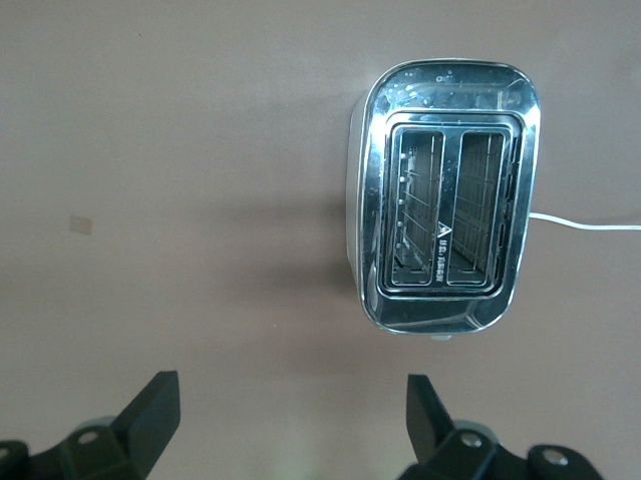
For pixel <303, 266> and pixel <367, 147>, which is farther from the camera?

Pixel <303, 266>.

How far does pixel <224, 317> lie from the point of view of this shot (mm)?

Approx. 568 mm.

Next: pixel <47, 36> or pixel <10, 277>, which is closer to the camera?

Pixel <47, 36>.

